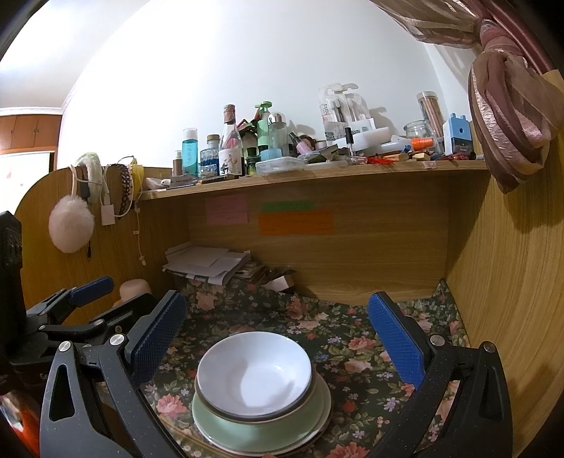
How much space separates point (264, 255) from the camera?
626mm

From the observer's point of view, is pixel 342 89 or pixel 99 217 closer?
pixel 99 217

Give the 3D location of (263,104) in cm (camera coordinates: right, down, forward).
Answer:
(-3.1, -32.3, 47.5)

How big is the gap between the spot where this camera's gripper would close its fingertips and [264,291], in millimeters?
402

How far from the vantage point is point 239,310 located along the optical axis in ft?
1.730

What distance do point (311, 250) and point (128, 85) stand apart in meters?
1.219

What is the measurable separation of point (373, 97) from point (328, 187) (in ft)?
0.928

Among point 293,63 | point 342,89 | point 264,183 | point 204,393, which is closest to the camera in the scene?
point 204,393

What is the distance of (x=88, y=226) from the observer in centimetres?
32.0

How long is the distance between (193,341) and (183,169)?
41.5cm

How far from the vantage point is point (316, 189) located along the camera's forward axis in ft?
1.768

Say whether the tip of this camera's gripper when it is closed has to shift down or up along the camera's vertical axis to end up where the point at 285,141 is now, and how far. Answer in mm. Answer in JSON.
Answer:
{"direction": "up", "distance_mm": 239}

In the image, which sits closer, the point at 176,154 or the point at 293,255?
the point at 176,154

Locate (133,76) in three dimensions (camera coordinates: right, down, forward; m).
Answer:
(-0.737, -0.820, 0.724)

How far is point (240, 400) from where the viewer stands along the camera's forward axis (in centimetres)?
22.2

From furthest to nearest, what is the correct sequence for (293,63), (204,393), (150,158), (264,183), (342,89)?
1. (150,158)
2. (293,63)
3. (342,89)
4. (264,183)
5. (204,393)

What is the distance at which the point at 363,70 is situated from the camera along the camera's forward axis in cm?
43.7

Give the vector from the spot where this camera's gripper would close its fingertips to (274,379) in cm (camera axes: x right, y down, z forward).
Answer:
(-0.2, 16.9, 12.8)

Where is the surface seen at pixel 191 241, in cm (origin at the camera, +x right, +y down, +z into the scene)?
(-28.8, 2.8, 71.1)

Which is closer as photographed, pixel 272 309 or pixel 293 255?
pixel 272 309

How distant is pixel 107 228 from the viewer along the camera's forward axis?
0.405 m

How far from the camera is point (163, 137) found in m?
0.702

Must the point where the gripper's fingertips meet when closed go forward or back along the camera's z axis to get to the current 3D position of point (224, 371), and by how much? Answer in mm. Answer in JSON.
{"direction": "forward", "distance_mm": 130}

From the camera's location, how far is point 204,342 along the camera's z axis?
1.402ft

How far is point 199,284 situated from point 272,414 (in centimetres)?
40.9

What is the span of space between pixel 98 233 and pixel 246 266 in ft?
1.298

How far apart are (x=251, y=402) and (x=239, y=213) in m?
0.500
